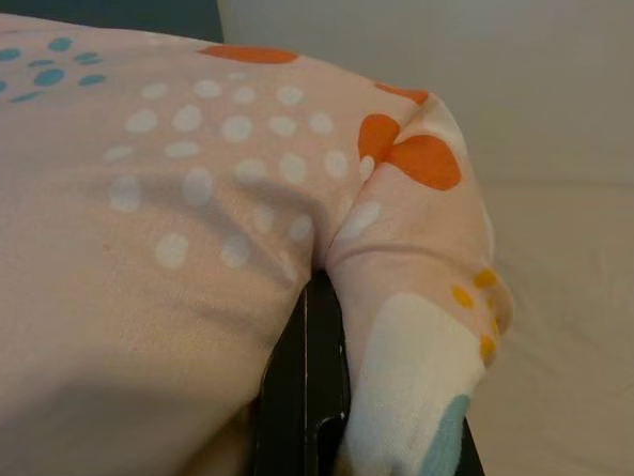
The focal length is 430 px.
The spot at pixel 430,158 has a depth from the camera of 0.11 m.
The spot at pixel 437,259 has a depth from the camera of 0.09 m.
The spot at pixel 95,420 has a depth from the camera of 0.06 m.
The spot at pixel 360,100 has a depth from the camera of 0.11 m.
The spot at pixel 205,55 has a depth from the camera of 0.11 m.
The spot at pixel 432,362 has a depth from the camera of 0.07 m.
